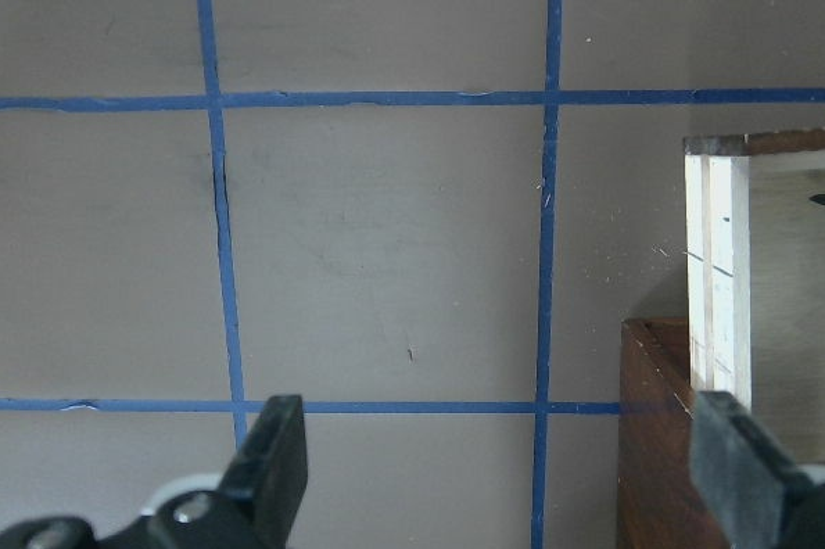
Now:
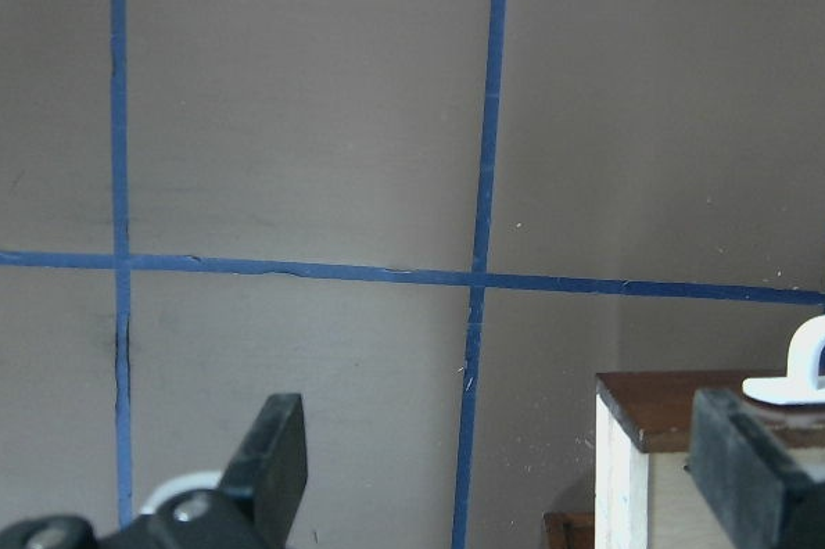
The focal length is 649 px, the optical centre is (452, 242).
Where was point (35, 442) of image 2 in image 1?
[145, 282]
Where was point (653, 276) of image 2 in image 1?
[720, 82]
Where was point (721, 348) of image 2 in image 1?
hidden
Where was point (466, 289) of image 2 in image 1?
[540, 107]
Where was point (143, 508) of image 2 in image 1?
[248, 338]
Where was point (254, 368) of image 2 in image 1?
[344, 197]
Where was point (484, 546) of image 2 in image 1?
[567, 357]
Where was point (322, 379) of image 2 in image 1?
[408, 204]
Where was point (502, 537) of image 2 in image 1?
[583, 347]
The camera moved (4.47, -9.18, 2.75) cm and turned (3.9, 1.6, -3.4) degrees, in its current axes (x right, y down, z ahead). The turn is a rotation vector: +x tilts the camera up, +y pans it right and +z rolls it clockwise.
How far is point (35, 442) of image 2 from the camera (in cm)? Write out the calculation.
In image 1: (145, 282)
Lens distortion: small
Without the rotation = (145, 282) rotated by (-3.9, -1.6, 3.4) degrees = (118, 308)
Parallax in y = 308 - 442 = -134 px
Pixels from centre = 308 - 242 = 66 px
Depth = (focal length * move down - pixels from centre * move ahead) / parallax = (649 * (-9.18) - 66 * 2.75) / (-134) = (-5957.82 - 181.5) / (-134) = -6139.32 / (-134) = 45.8 cm
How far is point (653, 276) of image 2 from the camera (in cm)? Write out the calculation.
In image 1: (720, 82)
Lens distortion: small
Without the rotation = (720, 82) rotated by (-3.9, -1.6, 3.4) degrees = (703, 145)
Parallax in y = 145 - 276 = -131 px
Pixels from centre = 145 - 242 = -97 px
Depth = (focal length * move down - pixels from centre * move ahead) / parallax = (649 * (-9.18) - (-97) * 2.75) / (-131) = (-5957.82 - (-266.75)) / (-131) = -5691.07 / (-131) = 43.4 cm
